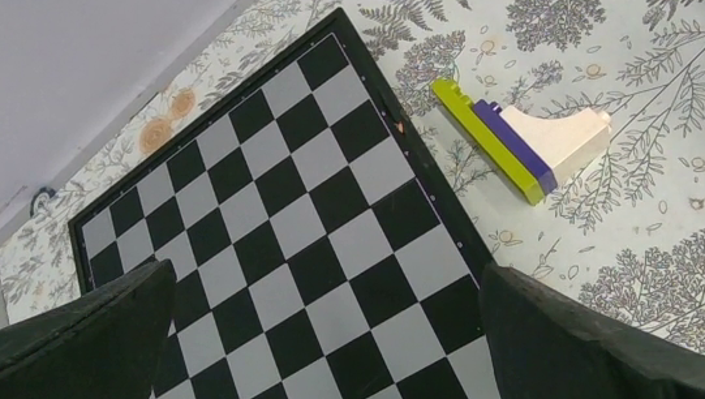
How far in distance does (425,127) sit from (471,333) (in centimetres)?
14.7

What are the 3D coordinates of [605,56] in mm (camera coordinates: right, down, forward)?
(156, -88, 353)

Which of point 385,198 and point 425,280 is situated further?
point 385,198

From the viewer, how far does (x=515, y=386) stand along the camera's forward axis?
0.399 feet

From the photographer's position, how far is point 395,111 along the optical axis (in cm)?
38.2

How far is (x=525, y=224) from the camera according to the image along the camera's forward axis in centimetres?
34.5

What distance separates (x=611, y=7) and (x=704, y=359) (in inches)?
12.97

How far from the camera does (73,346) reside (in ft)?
0.30

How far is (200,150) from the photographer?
1.496ft

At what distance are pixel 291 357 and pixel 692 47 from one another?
308mm

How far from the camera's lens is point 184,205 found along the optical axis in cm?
44.7

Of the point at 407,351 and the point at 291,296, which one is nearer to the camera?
the point at 407,351

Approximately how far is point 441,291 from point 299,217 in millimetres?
116

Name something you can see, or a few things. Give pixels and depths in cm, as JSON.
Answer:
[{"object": "black-and-white chessboard", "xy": [297, 243], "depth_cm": 38.9}]

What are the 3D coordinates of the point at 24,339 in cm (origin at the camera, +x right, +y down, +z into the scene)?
(-5.2, 2.2, 8.6)

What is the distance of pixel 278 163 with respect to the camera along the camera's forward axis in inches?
16.39

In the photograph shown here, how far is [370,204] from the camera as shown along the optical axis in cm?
37.3

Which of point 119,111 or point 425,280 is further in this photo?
point 119,111
